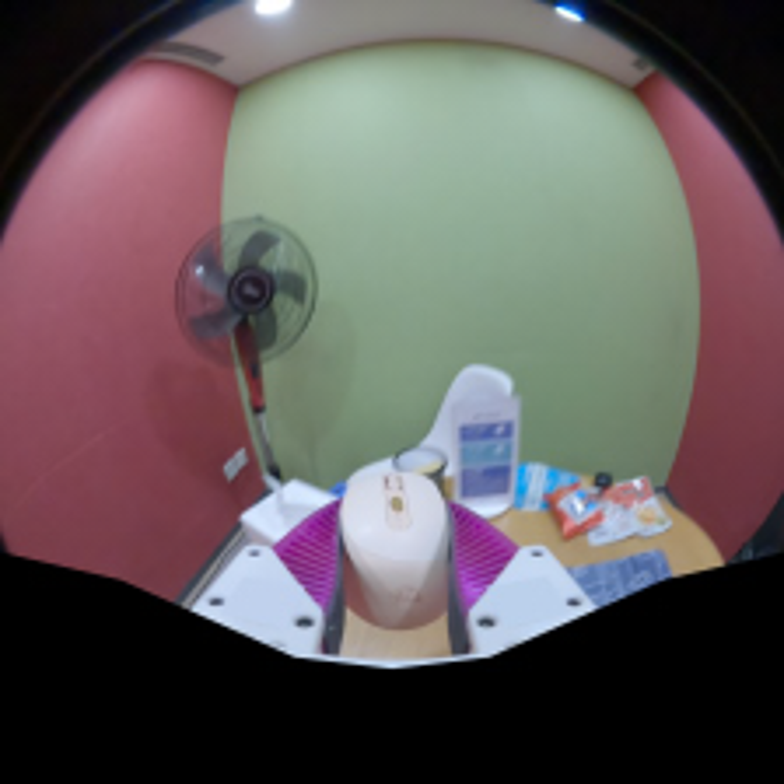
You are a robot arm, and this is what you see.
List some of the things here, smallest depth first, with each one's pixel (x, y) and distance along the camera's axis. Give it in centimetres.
- white tissue box: [271, 519], 36.7 cm
- white snack packet: [621, 523], 37.3 cm
- red snack packet: [579, 509], 40.8 cm
- red snack packet: [635, 491], 42.3 cm
- small black object: [603, 481], 47.7 cm
- blue snack packet: [537, 481], 54.3 cm
- black standing fan: [250, 285], 73.2 cm
- white chair: [477, 379], 97.6 cm
- white wall socket: [236, 463], 139.4 cm

